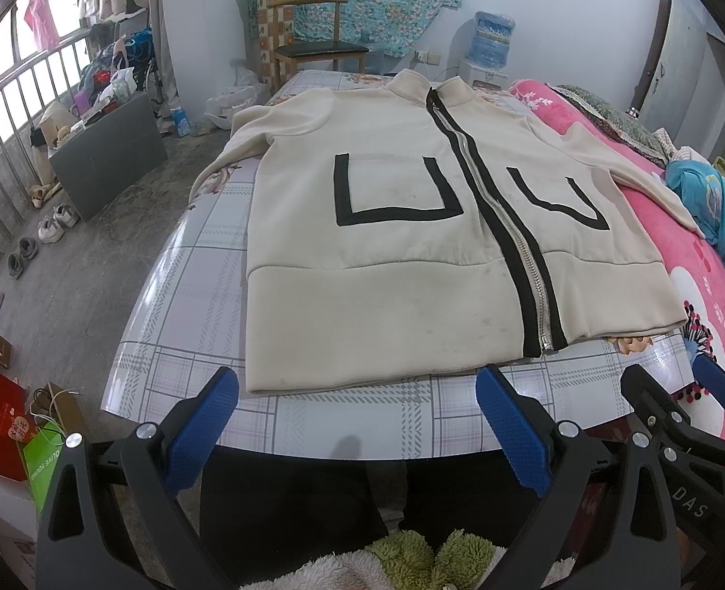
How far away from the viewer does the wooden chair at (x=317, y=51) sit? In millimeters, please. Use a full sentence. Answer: In this image, the depth of the wooden chair at (x=317, y=51) is roughly 1048 mm.
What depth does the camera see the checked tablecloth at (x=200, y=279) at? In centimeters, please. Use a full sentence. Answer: In this image, the depth of the checked tablecloth at (x=200, y=279) is roughly 22 cm.
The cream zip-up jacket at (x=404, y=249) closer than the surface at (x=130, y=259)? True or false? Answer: true
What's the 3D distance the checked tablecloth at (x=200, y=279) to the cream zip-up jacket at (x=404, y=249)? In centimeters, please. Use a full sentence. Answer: Between the checked tablecloth at (x=200, y=279) and the cream zip-up jacket at (x=404, y=249), the distance is 17 cm.
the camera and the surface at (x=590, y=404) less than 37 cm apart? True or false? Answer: true
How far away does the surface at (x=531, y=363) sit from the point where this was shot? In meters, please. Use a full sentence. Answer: In this image, the depth of the surface at (x=531, y=363) is roughly 0.20 m.
